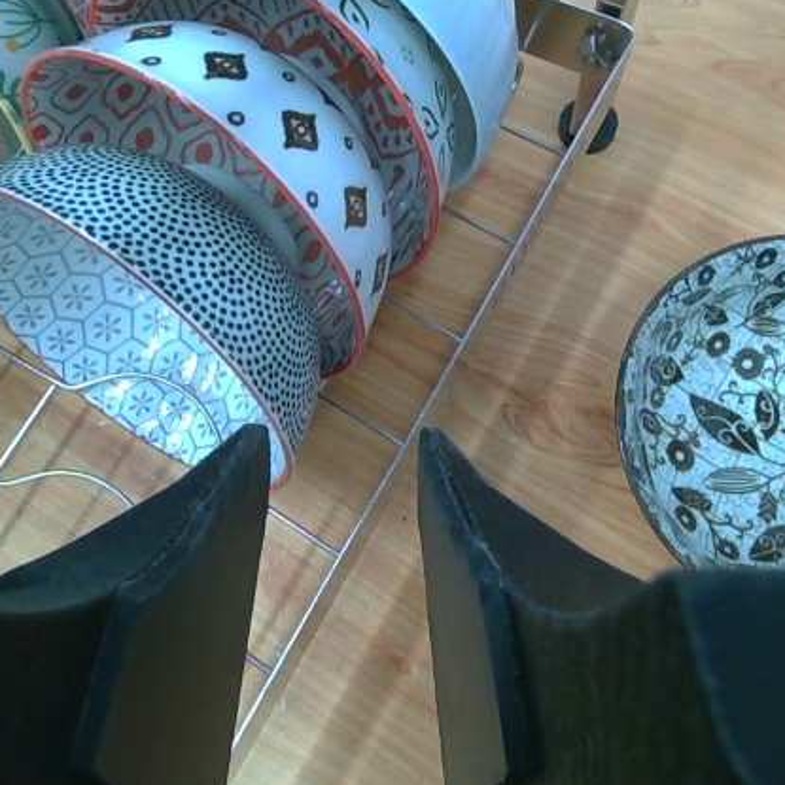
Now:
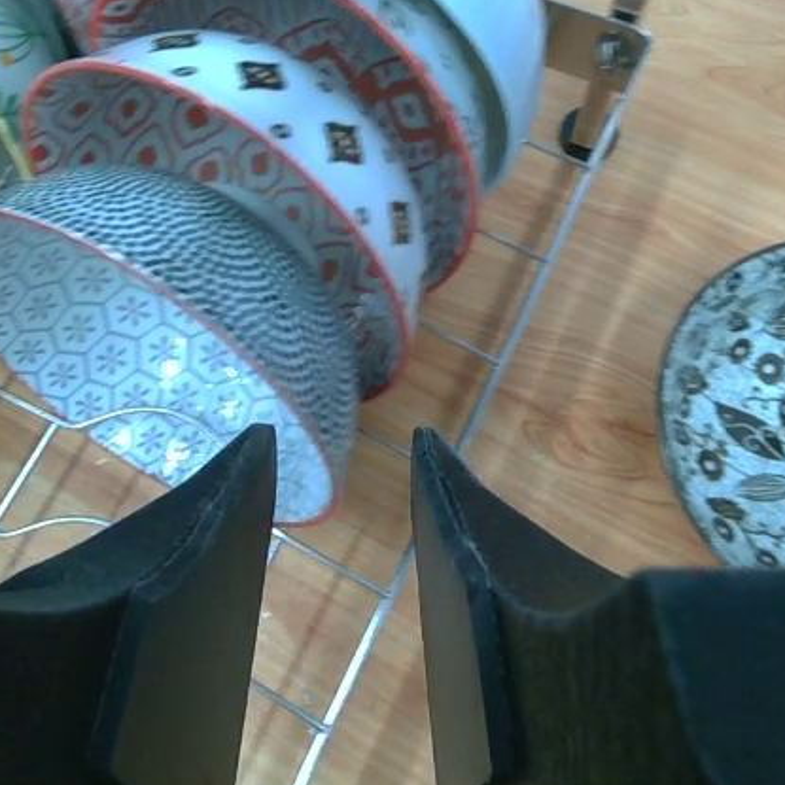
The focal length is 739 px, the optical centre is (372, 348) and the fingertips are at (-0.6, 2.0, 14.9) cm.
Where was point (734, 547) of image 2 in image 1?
[694, 536]
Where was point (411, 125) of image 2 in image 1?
[395, 113]
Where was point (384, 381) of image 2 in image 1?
[348, 357]
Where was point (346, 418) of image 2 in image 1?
[300, 388]
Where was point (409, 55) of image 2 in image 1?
[367, 48]
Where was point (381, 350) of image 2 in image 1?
[349, 328]
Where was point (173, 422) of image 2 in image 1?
[162, 388]
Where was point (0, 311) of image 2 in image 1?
[3, 277]
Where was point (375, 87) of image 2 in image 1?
[364, 76]
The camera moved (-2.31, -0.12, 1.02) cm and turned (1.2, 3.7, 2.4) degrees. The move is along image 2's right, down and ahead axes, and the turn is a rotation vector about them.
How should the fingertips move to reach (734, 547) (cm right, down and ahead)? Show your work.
In image 1: (694, 536)
Lens distortion: small
With the camera's turn undone = (694, 536) rotated by (-1.2, -3.7, -2.4) degrees = (648, 535)
Parallax in x = 648 - 734 = -86 px
Pixels from centre = 648 - 372 = 276 px
Depth = (focal length * move right - pixels from centre * move ahead) / parallax = (739 * (-2.31) - 276 * 1.02) / (-86) = (-1707.09 - 281.52) / (-86) = -1988.61 / (-86) = 23.1 cm
Right of the camera = (x - centre x) * depth / focal length = (734 - 372) * 23.1 / 739 = 11.3 cm
Down from the camera = (y - centre y) * depth / focal length = (547 - 348) * 23.1 / 739 = 6.2 cm
Offset = (right, down, depth) - fingertips = (11.3, 6.2, 23.1) - (-0.6, 2.0, 14.9) = (11.9, 4.2, 8.2) cm
Would closing now pinch that exact spot? no
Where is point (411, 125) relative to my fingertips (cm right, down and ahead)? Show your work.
In image 1: (395, 113)
Lens distortion: small
With the camera's turn undone = (395, 113) rotated by (-1.2, -3.7, -2.4) degrees = (338, 130)
Parallax in x = 338 - 411 = -73 px
Pixels from centre = 338 - 372 = -34 px
Depth = (focal length * move right - pixels from centre * move ahead) / parallax = (739 * (-2.31) - (-34) * 1.02) / (-73) = (-1707.09 - (-34.68)) / (-73) = -1672.41 / (-73) = 22.9 cm
Right of the camera = (x - centre x) * depth / focal length = (411 - 372) * 22.9 / 739 = 1.2 cm
Down from the camera = (y - centre y) * depth / focal length = (125 - 348) * 22.9 / 739 = -6.9 cm
Offset = (right, down, depth) - fingertips = (1.2, -6.9, 22.9) - (-0.6, 2.0, 14.9) = (1.8, -8.9, 8.0) cm
Would closing now pinch that exact spot? no
